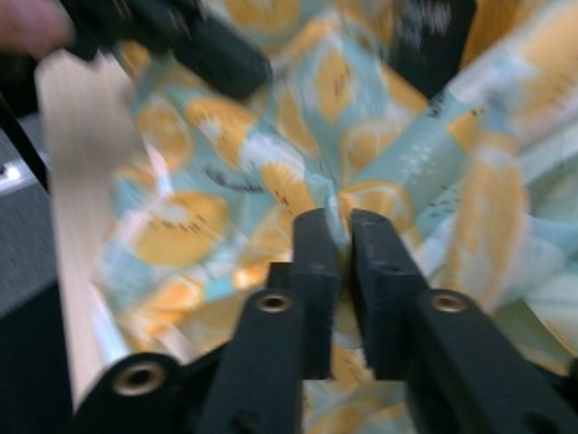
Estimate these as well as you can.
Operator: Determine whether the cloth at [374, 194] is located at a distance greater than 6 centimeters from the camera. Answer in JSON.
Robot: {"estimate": true}
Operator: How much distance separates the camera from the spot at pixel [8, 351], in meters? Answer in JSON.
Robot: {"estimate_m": 0.287}
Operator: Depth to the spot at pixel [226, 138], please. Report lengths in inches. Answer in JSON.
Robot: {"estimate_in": 6.6}
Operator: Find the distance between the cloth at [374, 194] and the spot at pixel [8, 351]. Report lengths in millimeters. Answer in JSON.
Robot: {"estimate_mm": 303}
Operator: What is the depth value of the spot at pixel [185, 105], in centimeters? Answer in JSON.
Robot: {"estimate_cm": 17.9}
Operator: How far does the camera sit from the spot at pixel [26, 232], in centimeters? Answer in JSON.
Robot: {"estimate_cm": 108.0}
